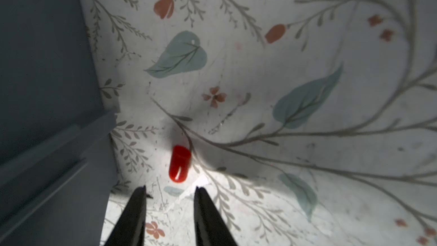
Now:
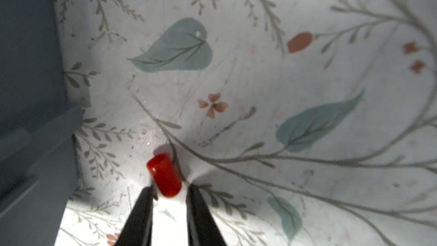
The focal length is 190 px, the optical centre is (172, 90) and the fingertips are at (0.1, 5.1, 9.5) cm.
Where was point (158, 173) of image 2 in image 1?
[179, 162]
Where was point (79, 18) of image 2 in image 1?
[106, 46]
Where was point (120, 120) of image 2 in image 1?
[144, 120]
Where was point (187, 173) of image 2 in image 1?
[204, 159]
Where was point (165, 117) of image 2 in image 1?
[178, 112]
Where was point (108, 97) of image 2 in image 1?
[133, 102]
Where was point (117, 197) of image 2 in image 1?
[149, 187]
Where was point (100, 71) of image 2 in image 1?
[125, 83]
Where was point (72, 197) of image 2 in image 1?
[113, 191]
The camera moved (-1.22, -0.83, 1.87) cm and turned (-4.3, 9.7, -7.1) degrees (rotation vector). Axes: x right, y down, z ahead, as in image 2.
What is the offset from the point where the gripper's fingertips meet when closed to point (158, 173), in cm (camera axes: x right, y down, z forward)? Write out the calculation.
In image 1: (179, 162)
Lens distortion: small
With the camera's turn undone = (179, 162) rotated by (4.3, -9.7, 7.1) degrees = (139, 145)
Disparity in y = 145 - 173 = -28 px
Pixels from centre = 145 - 90 = 55 px
Depth = (focal length * move down - pixels from centre * move ahead) / disparity = (190 * (-0.83) - 55 * 1.87) / (-28) = (-157.7 - 102.85) / (-28) = -260.55 / (-28) = 9.3 cm
Right of the camera ≈ -0.7 cm
Down from the camera ≈ 3.8 cm
From the fingertips = (right, down, depth) - fingertips = (-0.7, 3.8, 9.3) - (0.1, 5.1, 9.5) = (-0.8, -1.3, -0.2) cm
Between the fingers? maybe
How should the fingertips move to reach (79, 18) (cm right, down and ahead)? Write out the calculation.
In image 1: (106, 46)
Lens distortion: small
With the camera's turn undone = (106, 46) rotated by (4.3, -9.7, 7.1) degrees = (73, 16)
Disparity in x = 73 - 79 = -6 px, too small to triangulate
Estimated depth ≈ 8.0 cm
Right of the camera ≈ -3.9 cm
Down from the camera ≈ -2.8 cm
From the fingertips = (right, down, depth) - fingertips = (-3.9, -2.8, 8.0) - (0.1, 5.1, 9.5) = (-4.0, -7.9, -1.5) cm
Between the fingers? no
